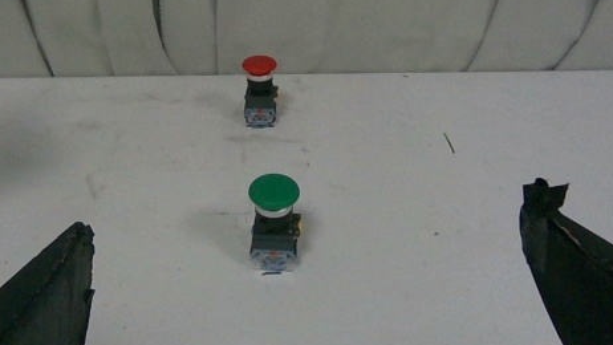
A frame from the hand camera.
<question>The red-capped button at <258, 65> stays where it is. Does the green button at <272, 193> need to move up or down in the image to get there? Return JSON.</question>
<answer>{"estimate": "up"}</answer>
<question>Is the 7 cm opening of the gripper wide enough for the green button at <272, 193>? Return JSON.</question>
<answer>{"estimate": true}</answer>
<question>Against the red-capped button at <258, 65>, is the green button at <272, 193> farther from or nearer to the camera? Reply farther or closer. Return JSON.</question>
<answer>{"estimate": "closer"}</answer>
